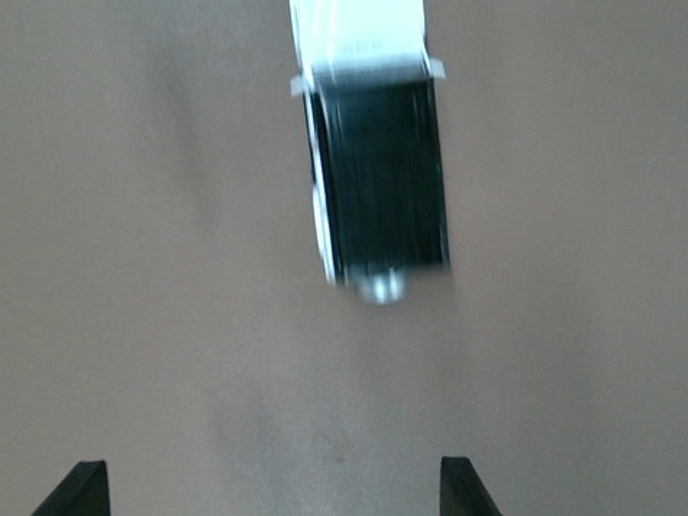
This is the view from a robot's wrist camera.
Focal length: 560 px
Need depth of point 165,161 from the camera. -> About 0.245 meters from the camera.
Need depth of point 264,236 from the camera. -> About 0.253 meters from the camera.
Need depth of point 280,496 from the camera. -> About 0.275 meters from the camera.
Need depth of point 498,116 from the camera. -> About 0.249 meters from the camera.
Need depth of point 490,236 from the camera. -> About 0.259 meters from the camera.
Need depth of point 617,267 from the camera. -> About 0.264 meters from the camera.
